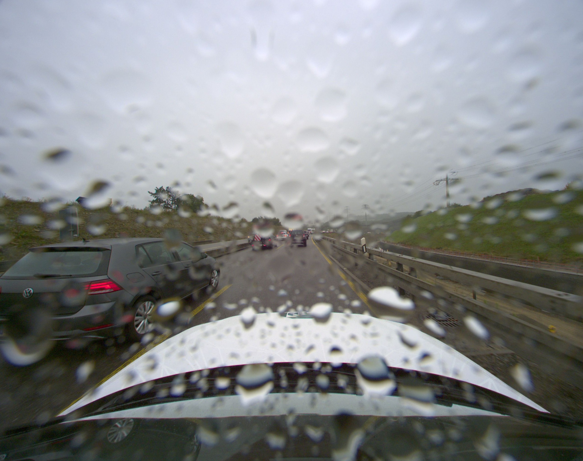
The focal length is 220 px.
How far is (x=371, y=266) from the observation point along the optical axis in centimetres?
609

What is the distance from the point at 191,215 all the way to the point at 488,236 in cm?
8246

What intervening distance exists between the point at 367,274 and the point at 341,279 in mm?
794

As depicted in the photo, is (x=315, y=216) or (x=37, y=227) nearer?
(x=37, y=227)

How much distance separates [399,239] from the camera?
253 inches

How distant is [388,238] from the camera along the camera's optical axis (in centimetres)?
653

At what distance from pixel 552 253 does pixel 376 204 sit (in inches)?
2284

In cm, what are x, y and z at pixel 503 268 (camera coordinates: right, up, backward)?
(4432, -833, -4641)

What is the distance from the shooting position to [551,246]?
141ft

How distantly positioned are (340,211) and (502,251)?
1910 inches

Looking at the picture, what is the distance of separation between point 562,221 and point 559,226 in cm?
189

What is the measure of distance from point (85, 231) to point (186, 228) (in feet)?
64.6

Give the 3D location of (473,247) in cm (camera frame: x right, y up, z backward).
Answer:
(5128, -521, -6299)

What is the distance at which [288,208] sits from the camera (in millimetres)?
17636

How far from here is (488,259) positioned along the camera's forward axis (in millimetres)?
50873

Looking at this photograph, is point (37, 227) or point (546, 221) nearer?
point (37, 227)

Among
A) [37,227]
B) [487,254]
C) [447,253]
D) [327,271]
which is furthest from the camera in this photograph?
[447,253]

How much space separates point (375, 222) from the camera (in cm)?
666

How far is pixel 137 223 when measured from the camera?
31.1 meters

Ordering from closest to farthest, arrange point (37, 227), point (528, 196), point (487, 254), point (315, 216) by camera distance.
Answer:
point (37, 227), point (315, 216), point (487, 254), point (528, 196)

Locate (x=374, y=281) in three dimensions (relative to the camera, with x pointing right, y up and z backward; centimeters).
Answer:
(232, -151, -640)

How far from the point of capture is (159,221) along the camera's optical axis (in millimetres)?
37130

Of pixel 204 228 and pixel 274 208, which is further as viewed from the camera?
pixel 204 228
